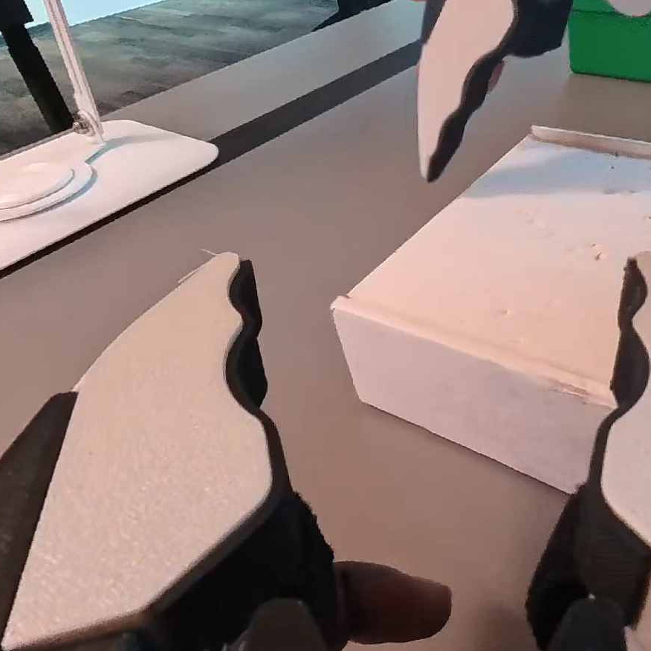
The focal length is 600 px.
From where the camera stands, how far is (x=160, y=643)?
2.65 inches

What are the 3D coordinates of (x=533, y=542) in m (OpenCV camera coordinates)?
(0.066, 0.068, 0.183)

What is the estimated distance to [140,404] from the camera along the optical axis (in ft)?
0.303

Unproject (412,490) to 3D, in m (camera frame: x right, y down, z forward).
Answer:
(0.032, 0.057, 0.209)

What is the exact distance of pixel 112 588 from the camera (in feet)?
0.227

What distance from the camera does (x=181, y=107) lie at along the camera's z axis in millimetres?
565

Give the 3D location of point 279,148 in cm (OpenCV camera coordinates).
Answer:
(-3.1, -13.4, 45.7)

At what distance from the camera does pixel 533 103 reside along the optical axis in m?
0.434

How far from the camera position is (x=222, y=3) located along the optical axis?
4.347 metres

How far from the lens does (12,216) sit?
0.427m

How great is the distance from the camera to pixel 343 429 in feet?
0.776

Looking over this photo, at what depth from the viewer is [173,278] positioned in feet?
1.139
